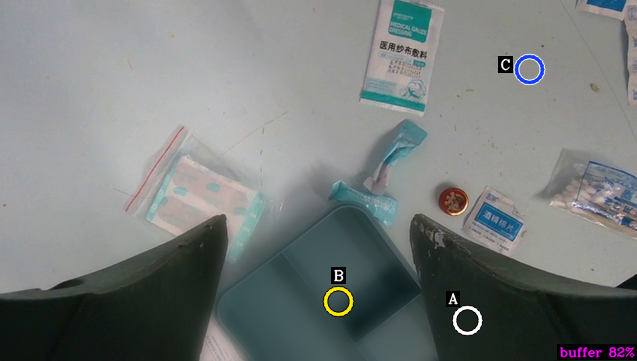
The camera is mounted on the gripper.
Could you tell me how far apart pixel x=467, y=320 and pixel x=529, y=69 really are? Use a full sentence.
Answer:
Pixel x=467, y=320 and pixel x=529, y=69 are 298 millimetres apart.
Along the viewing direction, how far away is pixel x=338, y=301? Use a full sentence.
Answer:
Pixel x=338, y=301 has a depth from the camera of 298 millimetres.
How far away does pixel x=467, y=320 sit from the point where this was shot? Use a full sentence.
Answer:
The camera sees pixel x=467, y=320 at a depth of 91 millimetres.
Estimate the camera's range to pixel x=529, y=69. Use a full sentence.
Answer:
The distance between the camera and pixel x=529, y=69 comes out to 301 millimetres.
